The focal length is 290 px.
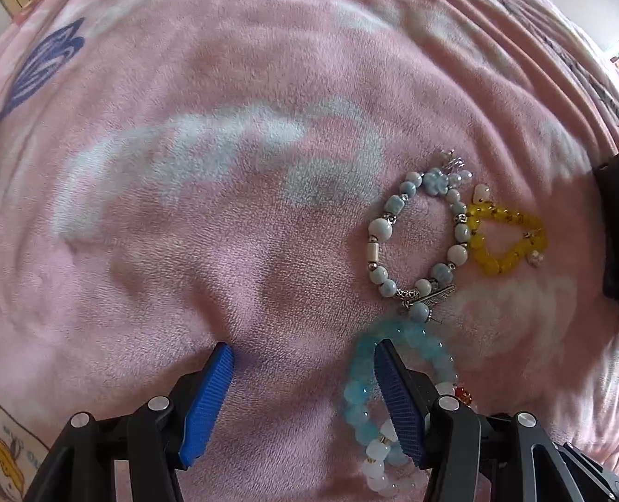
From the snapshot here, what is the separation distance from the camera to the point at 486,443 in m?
0.06

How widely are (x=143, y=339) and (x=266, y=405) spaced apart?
0.06 meters

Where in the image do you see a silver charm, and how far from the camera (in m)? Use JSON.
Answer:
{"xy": [439, 296], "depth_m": 0.118}

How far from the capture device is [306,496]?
0.10 meters

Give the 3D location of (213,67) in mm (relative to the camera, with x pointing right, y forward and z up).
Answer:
(-49, 121, 97)

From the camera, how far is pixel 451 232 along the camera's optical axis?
12.5cm

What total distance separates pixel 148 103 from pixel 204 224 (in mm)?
77

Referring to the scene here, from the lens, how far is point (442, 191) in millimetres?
127

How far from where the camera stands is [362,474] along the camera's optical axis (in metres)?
0.10

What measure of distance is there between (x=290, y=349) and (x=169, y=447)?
62mm

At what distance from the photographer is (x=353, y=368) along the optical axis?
0.11 m

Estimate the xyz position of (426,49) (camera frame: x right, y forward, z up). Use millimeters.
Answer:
(80, 148, 141)

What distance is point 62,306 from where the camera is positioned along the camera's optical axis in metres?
0.10

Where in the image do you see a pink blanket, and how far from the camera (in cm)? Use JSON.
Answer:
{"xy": [210, 263], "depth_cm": 10.8}

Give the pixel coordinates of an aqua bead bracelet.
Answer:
[431, 343]

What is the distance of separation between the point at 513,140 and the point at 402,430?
0.592ft

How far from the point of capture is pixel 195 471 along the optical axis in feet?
0.30

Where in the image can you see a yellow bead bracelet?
(505,253)

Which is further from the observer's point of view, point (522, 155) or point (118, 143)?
point (522, 155)

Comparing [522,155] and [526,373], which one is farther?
[522,155]
